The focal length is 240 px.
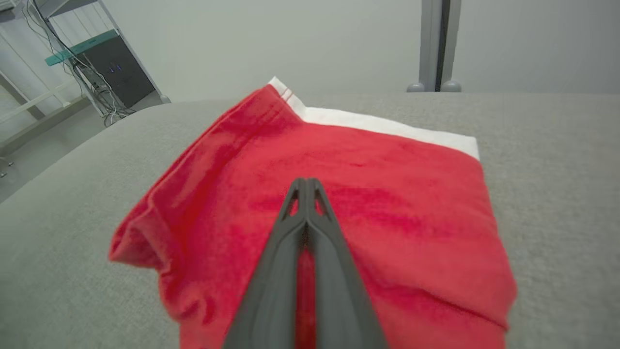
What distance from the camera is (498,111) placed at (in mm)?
205

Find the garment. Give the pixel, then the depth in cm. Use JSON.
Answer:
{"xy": [387, 194], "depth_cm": 11.1}

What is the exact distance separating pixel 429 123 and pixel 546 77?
39.7cm

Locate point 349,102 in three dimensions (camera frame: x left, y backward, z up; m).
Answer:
(-0.049, -0.283, 0.083)

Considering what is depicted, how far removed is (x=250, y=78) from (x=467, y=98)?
60.9cm

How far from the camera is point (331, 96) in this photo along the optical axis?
31.8 centimetres

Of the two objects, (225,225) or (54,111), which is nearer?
(225,225)

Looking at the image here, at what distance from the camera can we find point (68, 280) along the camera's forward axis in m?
0.177

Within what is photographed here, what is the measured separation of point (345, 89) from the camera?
594mm

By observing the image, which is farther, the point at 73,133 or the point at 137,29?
the point at 73,133

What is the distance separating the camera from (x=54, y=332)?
148mm

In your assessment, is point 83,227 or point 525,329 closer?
point 525,329

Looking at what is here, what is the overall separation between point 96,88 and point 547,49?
2304mm

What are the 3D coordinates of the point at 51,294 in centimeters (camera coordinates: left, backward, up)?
(20.1, -17.2, -9.7)

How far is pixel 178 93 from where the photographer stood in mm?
916

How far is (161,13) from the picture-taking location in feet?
2.214

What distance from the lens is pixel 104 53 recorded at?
152.5cm

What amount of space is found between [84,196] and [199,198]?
0.253 metres
